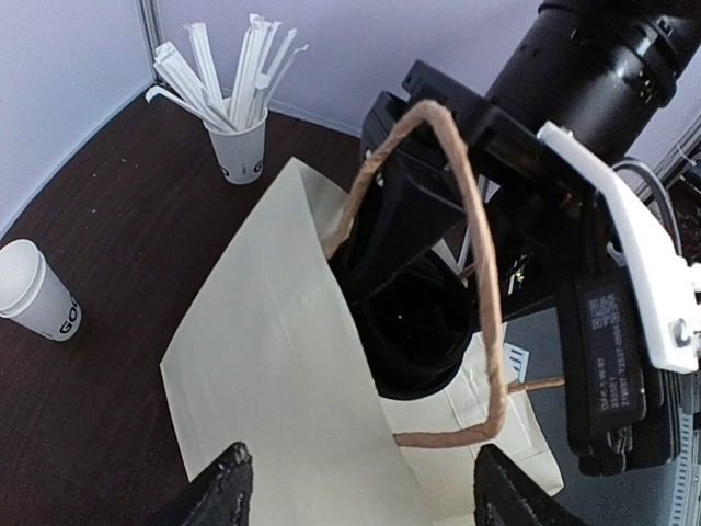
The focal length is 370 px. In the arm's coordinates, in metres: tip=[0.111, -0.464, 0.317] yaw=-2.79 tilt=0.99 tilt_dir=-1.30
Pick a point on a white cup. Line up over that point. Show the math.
White cup: at (37, 293)
Going straight down, the gripper lands at: (326, 476)
Error right in the image ~ -0.324 m
Error up in the image ~ 0.128 m
Image right, in the arm's axes = (cos(yaw), sin(yaw)) = (cos(-2.79), sin(-2.79)) = (-0.939, -0.344)
Image up, in the arm's axes = (-sin(yaw), cos(yaw)) = (0.344, -0.939)
Move = error right * image right + error up * image up = -0.324 * (-0.939, -0.344) + 0.128 * (0.344, -0.939) = (0.348, -0.009) m
Goal = tip + move = (0.111, -0.464) + (0.348, -0.009) = (0.459, -0.473) m
Length of the move = sqrt(0.348**2 + (-0.009)**2) = 0.348 m
Lined up before the move (within 0.02 m)? 0.348 >= 0.02, so no
